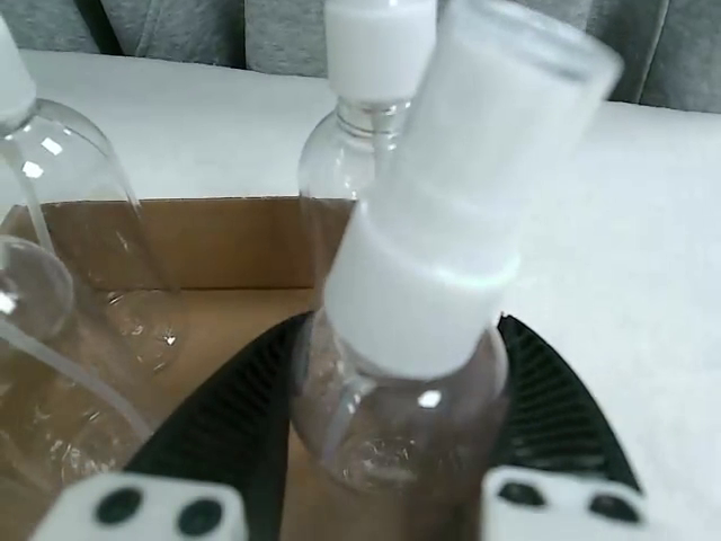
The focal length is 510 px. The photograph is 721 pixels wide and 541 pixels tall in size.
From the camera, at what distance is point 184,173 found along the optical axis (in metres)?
0.264

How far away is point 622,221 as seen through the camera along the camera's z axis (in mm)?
235

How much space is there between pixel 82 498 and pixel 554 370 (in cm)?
8.5

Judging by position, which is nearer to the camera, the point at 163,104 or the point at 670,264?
the point at 670,264

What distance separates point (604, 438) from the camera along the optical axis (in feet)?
0.283

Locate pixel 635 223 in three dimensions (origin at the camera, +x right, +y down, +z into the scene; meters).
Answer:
(0.121, -0.022, 0.234)

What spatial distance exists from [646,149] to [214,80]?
0.254 m

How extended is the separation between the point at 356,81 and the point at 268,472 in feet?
0.250

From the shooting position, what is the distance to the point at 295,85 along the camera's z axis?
31.5 centimetres

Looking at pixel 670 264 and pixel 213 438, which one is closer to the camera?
pixel 213 438

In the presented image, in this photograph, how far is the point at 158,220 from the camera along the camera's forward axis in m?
0.180

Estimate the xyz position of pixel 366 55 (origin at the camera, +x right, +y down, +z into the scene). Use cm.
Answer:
(-0.1, -4.1, 9.7)

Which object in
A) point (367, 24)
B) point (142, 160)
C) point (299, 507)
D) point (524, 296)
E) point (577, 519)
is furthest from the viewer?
point (142, 160)

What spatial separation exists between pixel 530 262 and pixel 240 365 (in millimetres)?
150

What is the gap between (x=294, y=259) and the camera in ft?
0.643

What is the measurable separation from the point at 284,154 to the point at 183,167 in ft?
0.174

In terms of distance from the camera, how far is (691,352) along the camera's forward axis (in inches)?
7.51

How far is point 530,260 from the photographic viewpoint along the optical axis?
22.1 cm

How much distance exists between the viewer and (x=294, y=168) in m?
0.265

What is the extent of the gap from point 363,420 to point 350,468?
1.0cm

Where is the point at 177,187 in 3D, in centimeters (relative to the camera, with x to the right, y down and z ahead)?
(-9.8, -4.2, 25.7)

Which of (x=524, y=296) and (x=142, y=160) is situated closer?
(x=524, y=296)

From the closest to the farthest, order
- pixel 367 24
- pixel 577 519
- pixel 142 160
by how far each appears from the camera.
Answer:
1. pixel 577 519
2. pixel 367 24
3. pixel 142 160
